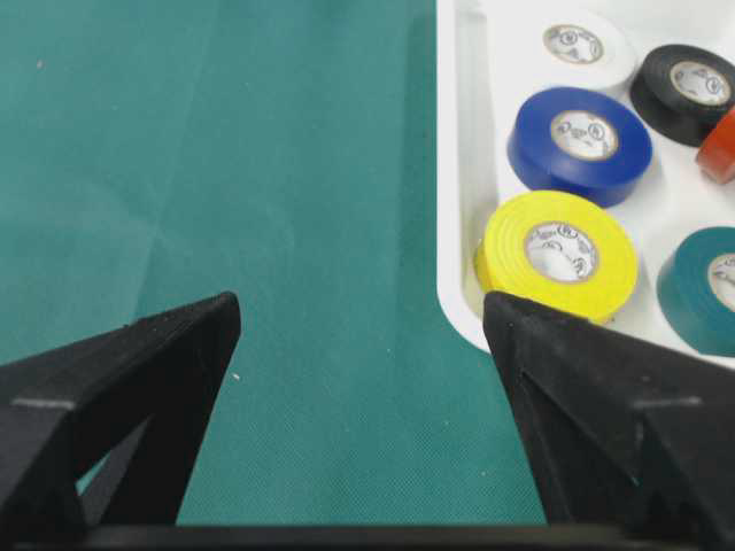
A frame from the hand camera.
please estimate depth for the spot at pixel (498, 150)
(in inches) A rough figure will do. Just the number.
16

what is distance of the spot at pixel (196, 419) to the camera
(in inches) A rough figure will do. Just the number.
5

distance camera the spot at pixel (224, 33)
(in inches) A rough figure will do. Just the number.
17

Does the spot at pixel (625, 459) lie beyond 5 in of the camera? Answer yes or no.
No

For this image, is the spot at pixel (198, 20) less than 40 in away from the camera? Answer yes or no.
Yes

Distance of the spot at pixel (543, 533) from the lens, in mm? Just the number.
82

